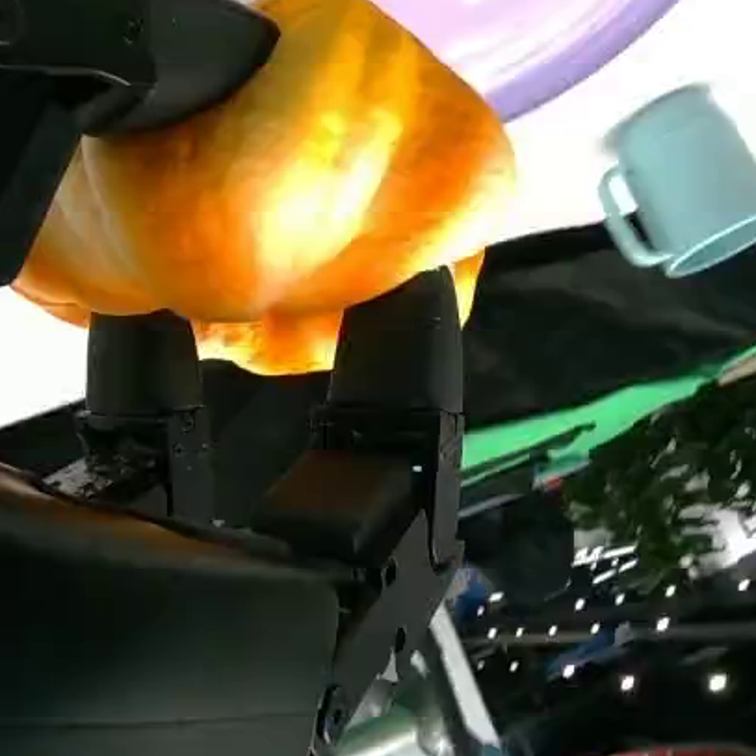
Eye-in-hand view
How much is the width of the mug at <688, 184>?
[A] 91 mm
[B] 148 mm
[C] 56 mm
A
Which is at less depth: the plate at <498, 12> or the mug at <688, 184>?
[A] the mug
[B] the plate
B
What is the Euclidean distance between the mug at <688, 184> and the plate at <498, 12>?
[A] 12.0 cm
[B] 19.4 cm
B
